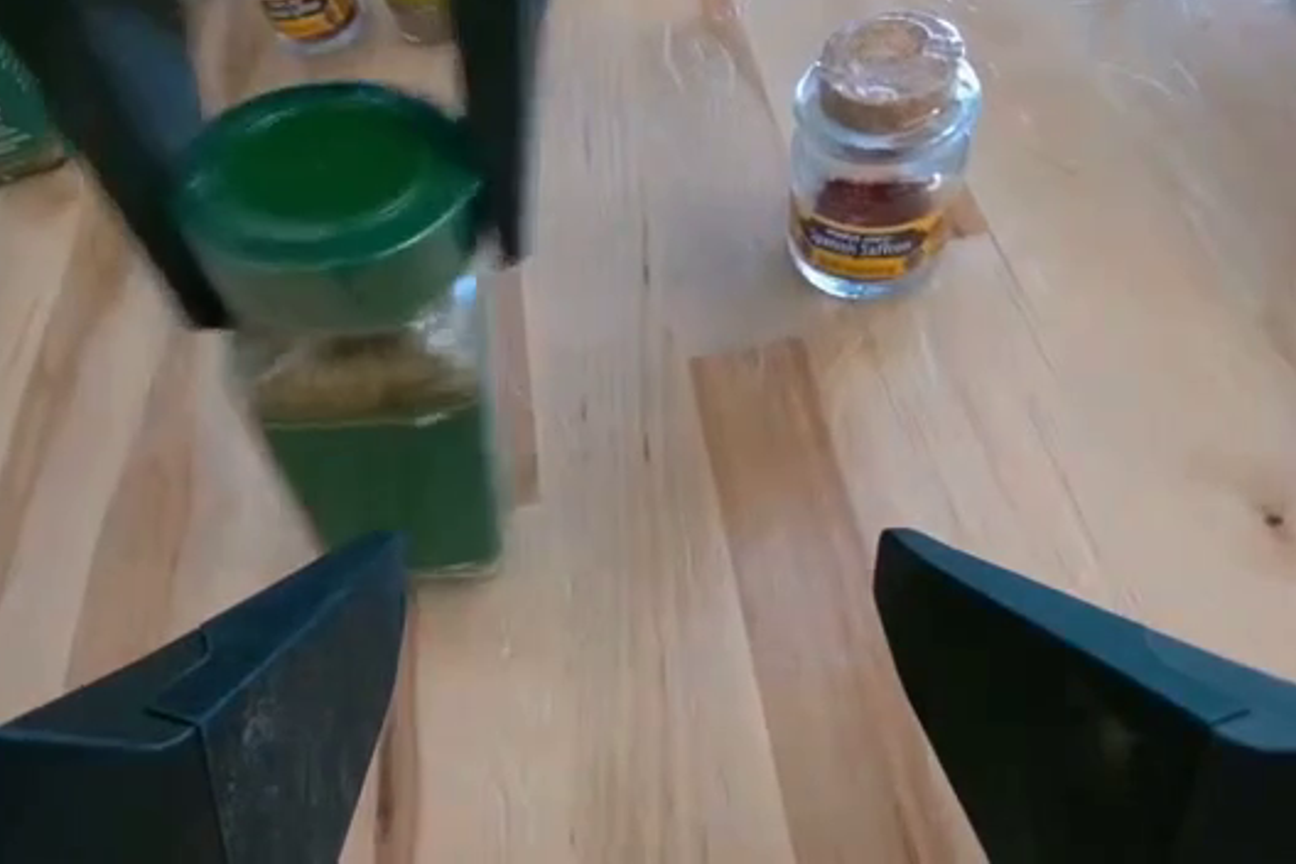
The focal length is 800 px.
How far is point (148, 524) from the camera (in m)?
0.23
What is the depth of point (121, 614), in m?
0.21
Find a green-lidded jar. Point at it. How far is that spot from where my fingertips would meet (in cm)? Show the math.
Where the fingertips would meet: at (646, 561), depth ~ 10.9 cm
Green-lidded jar: at (327, 187), depth ~ 11.2 cm
Ahead = object depth - fingertip depth = 11.2 - 10.9 = 0.3 cm
Right of the fingertips ~ -4.5 cm
Down from the fingertips ~ -5.2 cm
Straight-line distance = sqrt(ahead**2 + right**2 + down**2) = sqrt(0.3**2 + (-4.5)**2 + (-5.2)**2) = 6.9 cm
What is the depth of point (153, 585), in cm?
21.8
